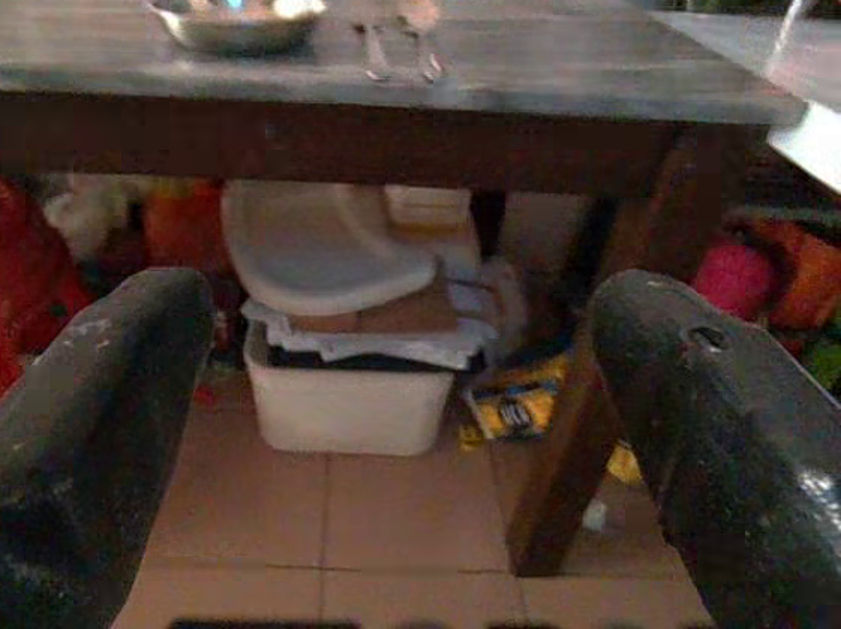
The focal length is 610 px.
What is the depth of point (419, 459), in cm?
99.4
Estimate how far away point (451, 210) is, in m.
1.044
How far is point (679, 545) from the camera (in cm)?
7.6
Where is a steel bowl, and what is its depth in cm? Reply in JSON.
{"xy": [249, 26], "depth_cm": 41.5}
